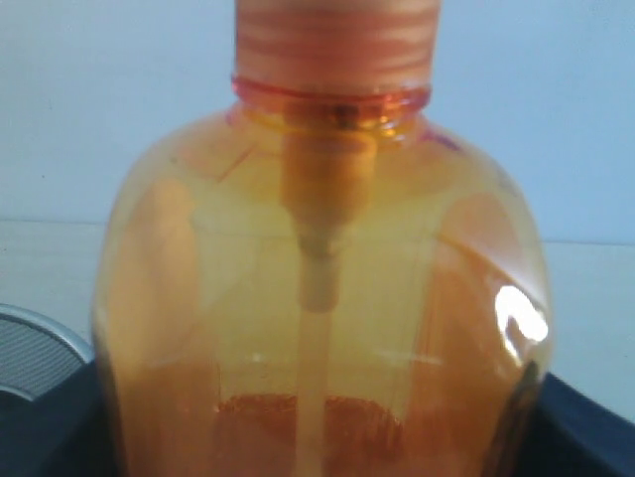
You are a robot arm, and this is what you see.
Give me the depth of the surface at 615,347. Answer in cm. ~31.6 centimeters.
I'd like to know the distance between the surface at 458,92 and the surface at 631,162. Answer in cm. ~15.1 centimeters.
What's the distance to the surface at 458,92 from the camera position? Answer in cm. ~36.9 centimeters.
Nearer to camera: the surface at 82,173, or the surface at 624,327? The surface at 624,327.
If I drew a straight line from the surface at 624,327 to the surface at 615,347, how long would it be? Answer in cm. ~2.6 centimeters.
